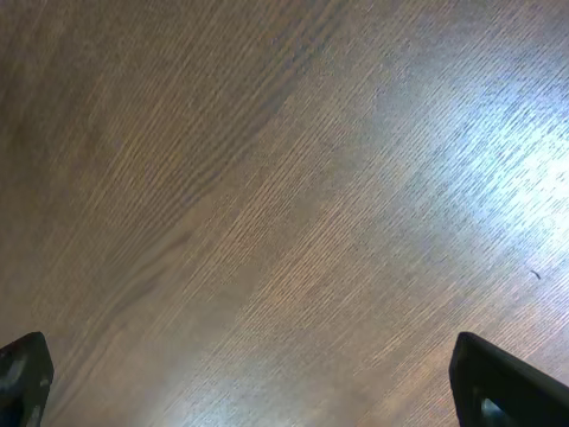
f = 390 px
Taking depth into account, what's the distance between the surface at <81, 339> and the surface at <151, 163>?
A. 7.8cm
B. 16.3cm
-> B
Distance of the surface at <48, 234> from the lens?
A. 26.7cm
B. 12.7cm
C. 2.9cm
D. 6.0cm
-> A
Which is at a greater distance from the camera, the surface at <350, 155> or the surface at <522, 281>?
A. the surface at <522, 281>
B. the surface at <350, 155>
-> A
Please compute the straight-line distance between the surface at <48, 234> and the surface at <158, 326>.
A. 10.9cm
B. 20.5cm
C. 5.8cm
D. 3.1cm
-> A
